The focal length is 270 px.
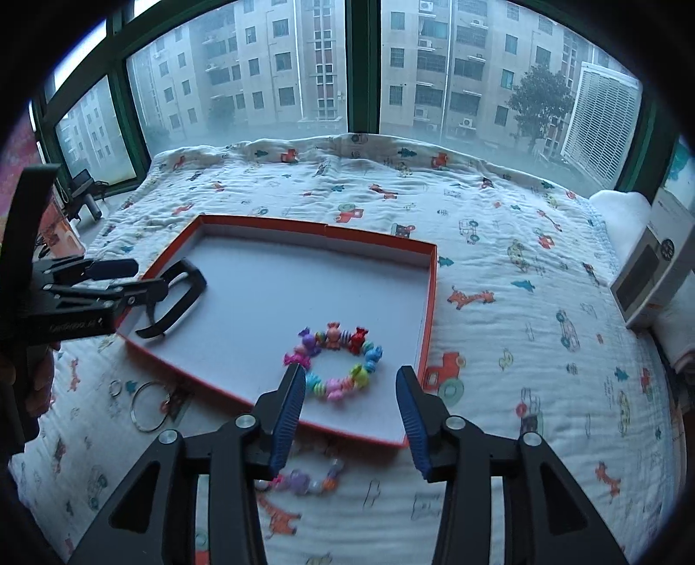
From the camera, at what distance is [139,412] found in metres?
0.169

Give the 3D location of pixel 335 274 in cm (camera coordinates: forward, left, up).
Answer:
(26.4, 1.3, 2.6)

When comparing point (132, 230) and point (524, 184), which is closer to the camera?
point (132, 230)

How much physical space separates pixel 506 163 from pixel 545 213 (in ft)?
0.478

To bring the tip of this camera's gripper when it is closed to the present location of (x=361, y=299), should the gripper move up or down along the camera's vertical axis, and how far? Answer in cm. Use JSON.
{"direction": "up", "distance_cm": 3.8}

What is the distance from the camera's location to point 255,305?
242mm

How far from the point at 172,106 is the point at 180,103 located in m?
0.030

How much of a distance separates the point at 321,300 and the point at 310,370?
0.228 ft

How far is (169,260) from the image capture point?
10.63 inches

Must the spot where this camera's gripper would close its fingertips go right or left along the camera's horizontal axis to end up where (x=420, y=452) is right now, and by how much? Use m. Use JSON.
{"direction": "right", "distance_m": 0.022}

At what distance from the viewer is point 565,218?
33.0cm

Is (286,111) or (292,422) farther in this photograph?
(286,111)

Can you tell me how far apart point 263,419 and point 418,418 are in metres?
0.051

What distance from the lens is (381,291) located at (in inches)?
9.81

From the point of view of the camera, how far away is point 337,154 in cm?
41.9

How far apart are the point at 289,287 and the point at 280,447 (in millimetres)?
193

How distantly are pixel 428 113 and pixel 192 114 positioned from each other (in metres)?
0.510

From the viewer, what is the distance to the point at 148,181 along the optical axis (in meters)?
0.434

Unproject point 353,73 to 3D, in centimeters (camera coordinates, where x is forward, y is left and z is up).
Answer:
(31.4, -0.8, 36.5)

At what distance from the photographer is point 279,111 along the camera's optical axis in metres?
0.418

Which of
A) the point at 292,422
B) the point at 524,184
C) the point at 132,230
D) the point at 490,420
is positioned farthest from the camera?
the point at 524,184

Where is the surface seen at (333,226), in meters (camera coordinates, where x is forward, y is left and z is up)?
(0.270, 0.016, 0.077)

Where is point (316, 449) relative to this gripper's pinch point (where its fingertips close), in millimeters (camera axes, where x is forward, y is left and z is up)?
(32, 23, -64)

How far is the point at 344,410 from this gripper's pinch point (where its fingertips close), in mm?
66

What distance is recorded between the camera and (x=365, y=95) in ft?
1.137

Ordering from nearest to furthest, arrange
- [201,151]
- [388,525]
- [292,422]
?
1. [292,422]
2. [388,525]
3. [201,151]

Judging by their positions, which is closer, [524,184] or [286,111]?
[524,184]
